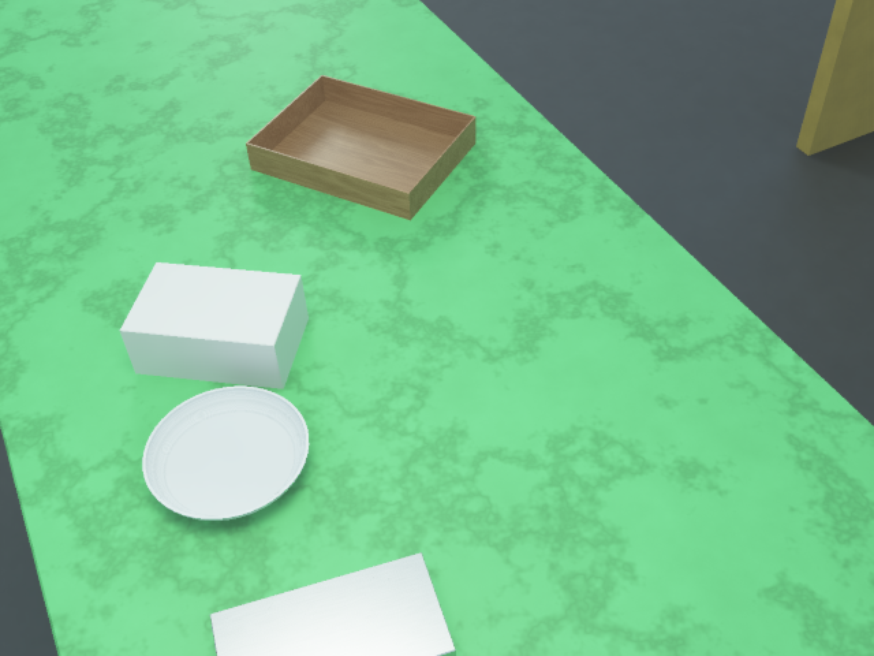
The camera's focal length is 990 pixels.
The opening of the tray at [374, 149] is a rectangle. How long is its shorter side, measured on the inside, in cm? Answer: 16.0
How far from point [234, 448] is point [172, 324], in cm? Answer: 13.1
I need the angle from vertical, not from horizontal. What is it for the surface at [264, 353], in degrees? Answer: 0
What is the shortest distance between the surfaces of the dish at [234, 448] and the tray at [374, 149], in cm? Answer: 29.2
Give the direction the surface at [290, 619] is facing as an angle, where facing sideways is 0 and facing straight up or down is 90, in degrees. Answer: 90
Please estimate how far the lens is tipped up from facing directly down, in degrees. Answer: 44
